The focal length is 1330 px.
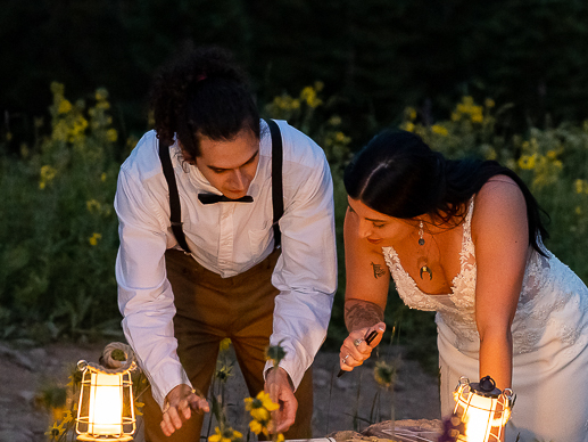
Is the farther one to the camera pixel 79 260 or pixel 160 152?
pixel 79 260

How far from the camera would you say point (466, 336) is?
17.5ft

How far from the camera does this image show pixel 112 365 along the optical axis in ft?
12.2

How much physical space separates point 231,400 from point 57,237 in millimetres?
1817

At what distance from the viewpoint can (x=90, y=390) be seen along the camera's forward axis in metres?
3.69

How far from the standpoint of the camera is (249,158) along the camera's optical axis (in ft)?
14.7

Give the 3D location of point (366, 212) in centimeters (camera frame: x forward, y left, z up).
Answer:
(460, -25, 3)

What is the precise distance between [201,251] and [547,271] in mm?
1372

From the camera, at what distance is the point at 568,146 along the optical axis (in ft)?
35.9

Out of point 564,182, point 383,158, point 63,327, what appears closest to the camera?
point 383,158

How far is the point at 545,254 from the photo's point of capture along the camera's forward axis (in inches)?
209

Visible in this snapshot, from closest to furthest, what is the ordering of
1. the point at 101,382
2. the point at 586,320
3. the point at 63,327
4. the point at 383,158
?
the point at 101,382
the point at 383,158
the point at 586,320
the point at 63,327

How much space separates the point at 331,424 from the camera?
6.65 metres

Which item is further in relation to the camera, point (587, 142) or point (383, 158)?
point (587, 142)

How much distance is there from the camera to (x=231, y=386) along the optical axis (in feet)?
22.4

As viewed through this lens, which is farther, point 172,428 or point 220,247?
point 220,247

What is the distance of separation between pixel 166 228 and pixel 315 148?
630mm

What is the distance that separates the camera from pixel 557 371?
521 centimetres

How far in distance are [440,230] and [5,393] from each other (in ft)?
8.69

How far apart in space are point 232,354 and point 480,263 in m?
1.91

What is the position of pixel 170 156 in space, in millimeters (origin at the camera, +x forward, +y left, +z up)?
(4882, 446, 234)

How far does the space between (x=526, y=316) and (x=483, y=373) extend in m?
0.66

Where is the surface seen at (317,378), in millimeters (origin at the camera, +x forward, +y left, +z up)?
(7248, -133, -846)
